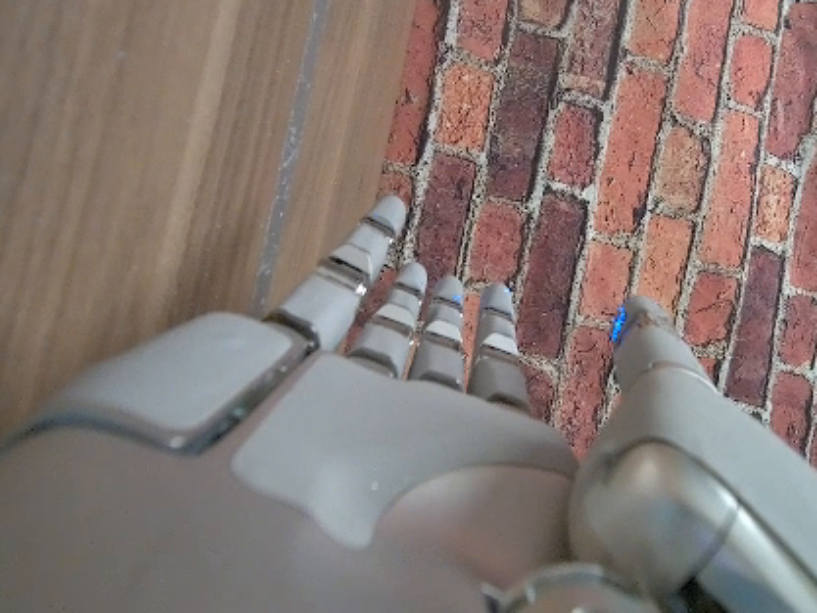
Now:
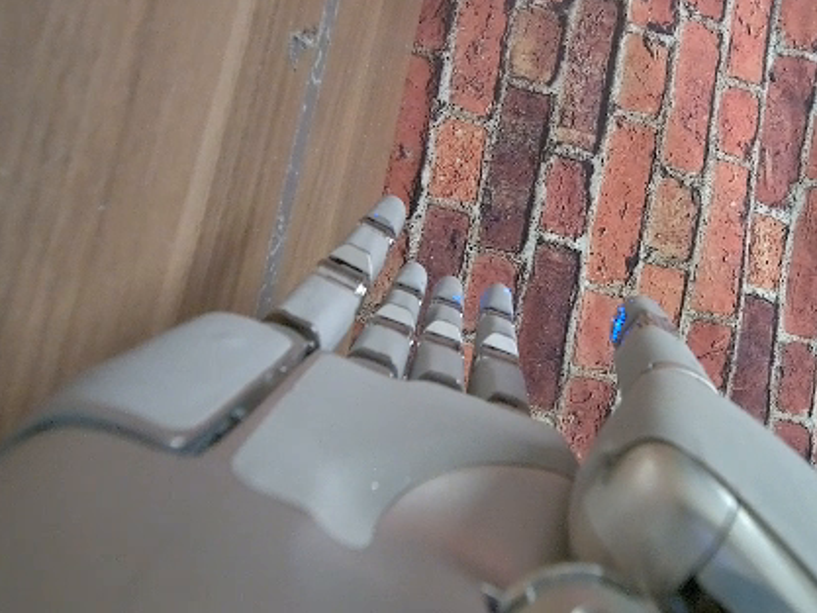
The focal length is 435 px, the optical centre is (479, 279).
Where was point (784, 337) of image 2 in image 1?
[789, 290]
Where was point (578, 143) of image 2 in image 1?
[588, 90]
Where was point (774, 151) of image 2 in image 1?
[787, 101]
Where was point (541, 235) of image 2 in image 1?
[549, 185]
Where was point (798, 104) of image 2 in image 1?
[813, 53]
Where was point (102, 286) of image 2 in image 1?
[124, 141]
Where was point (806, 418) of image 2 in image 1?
[807, 370]
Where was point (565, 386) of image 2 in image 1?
[570, 335]
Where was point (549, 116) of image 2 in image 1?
[558, 61]
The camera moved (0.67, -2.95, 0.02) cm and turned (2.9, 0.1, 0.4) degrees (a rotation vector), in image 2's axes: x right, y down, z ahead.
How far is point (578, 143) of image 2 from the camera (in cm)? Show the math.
Match in image 1: (588, 90)
Lens distortion: small, but non-square pixels can throw off triangulation
Depth by eye ≈ 52.7 cm
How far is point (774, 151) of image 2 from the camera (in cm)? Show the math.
Match in image 1: (787, 101)
Lens distortion: small, but non-square pixels can throw off triangulation
Depth by eye ≈ 56.1 cm
